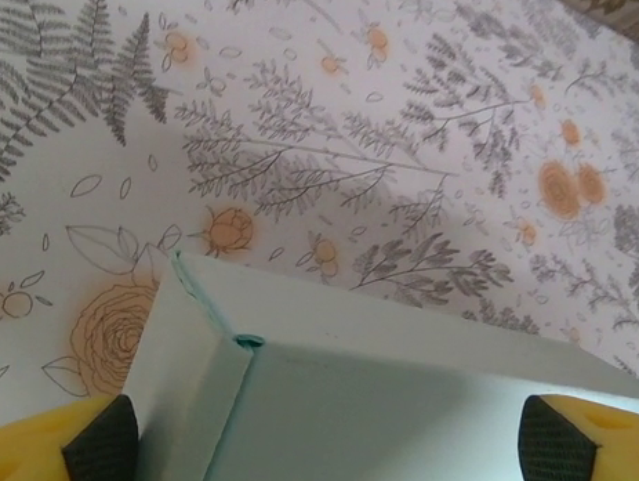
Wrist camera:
Query: I want to know how far the surface at [380, 354] is from the camera. Write numbers in words.
Result: ninety-six millimetres
Query: I want to know how far the surface at [28, 306] is from the camera. Write numbers in words.
Result: one hundred seventy-one millimetres
Query: I want to know how far the surface at [94, 290] is from the camera. Write numbers in words.
Result: one hundred eighty-two millimetres
